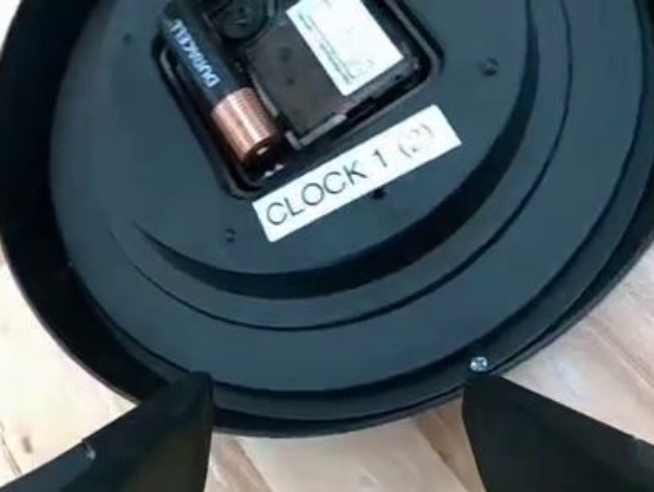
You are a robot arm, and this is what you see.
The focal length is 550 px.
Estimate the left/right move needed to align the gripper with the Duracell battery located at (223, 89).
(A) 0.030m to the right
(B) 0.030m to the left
B
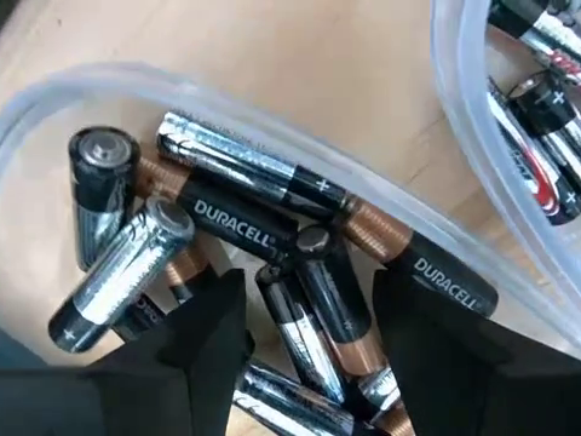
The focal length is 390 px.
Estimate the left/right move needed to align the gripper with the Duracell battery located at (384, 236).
0.016m to the right.
